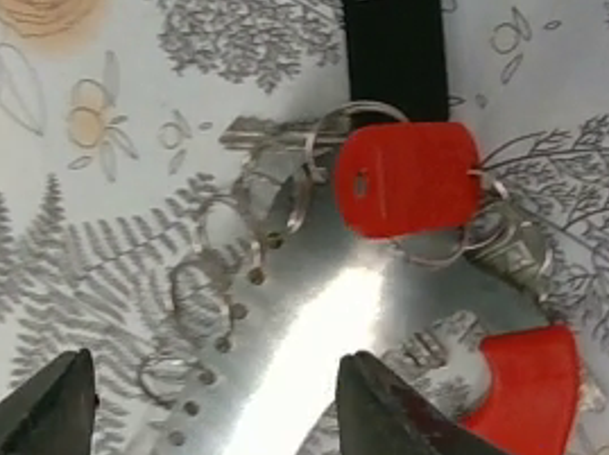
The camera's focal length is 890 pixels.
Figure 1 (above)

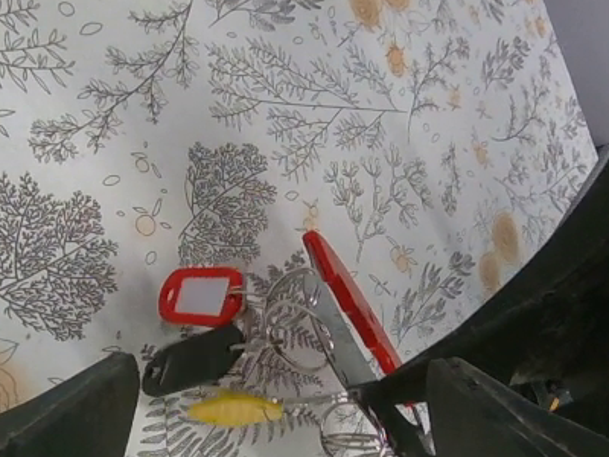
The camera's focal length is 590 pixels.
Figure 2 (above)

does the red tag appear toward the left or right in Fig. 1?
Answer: Right
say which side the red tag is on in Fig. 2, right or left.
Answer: Left
